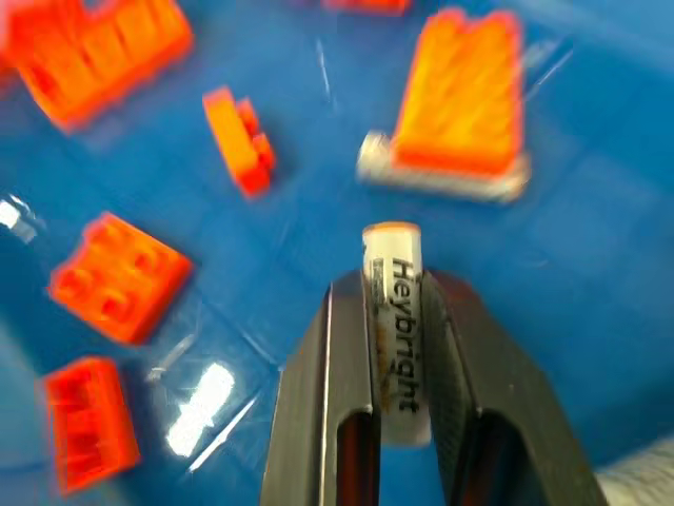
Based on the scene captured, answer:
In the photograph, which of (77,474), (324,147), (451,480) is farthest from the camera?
(324,147)

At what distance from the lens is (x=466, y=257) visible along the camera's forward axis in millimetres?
120

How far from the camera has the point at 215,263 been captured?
0.132 metres

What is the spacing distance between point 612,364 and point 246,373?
9.9 cm

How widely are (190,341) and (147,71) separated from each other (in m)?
0.106

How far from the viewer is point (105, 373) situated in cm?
11.6

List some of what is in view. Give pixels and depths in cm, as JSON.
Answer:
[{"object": "silver battery", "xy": [392, 317], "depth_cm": 8.9}]

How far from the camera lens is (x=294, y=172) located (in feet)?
0.456

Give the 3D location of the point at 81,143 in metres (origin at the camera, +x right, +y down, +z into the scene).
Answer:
(-0.094, -0.041, 0.154)

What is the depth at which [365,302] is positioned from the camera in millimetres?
82

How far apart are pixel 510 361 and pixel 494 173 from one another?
68 mm

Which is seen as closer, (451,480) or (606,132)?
(451,480)

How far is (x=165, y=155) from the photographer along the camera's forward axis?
0.148 meters

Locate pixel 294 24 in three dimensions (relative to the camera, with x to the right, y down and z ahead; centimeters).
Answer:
(-1.5, -9.0, 16.2)

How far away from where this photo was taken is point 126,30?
0.158 meters

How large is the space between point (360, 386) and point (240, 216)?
0.088 metres

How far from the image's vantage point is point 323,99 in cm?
14.7

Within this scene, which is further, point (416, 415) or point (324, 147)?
point (324, 147)
